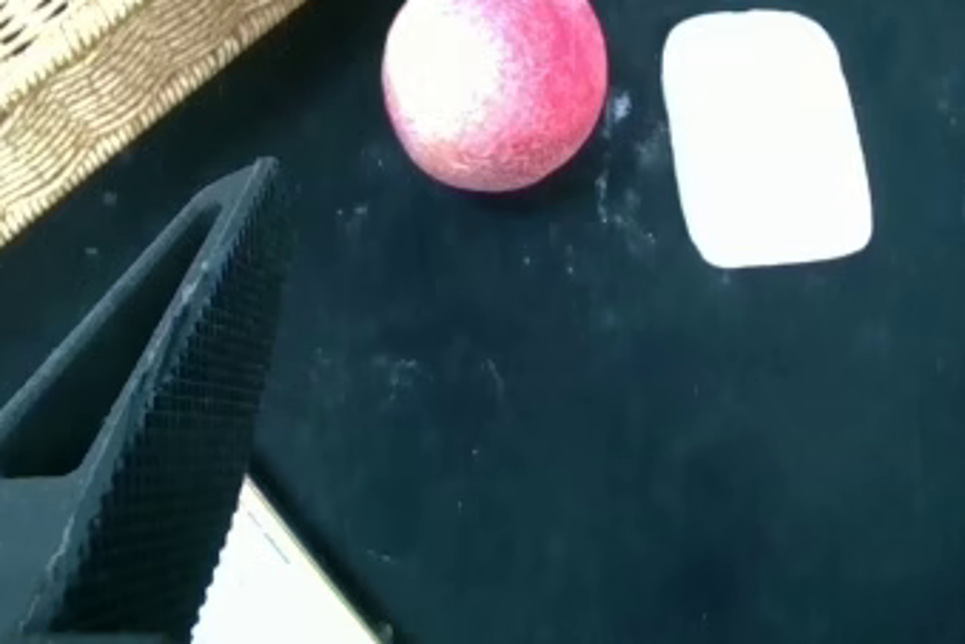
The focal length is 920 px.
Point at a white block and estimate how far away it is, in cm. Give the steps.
Pixel: (772, 172)
Opposite edges: (748, 11), (784, 262)
Span in pixels = √((784 − 748)² + (262 − 11)²) = 254 px
Real span ≈ 9.0 cm
Distance from the camera = focal length × real span ÷ span in pixels = 920 × 9.0 ÷ 254 = 32.6 cm
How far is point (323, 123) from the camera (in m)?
0.307
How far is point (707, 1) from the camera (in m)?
0.335
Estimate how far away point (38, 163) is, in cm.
26.6
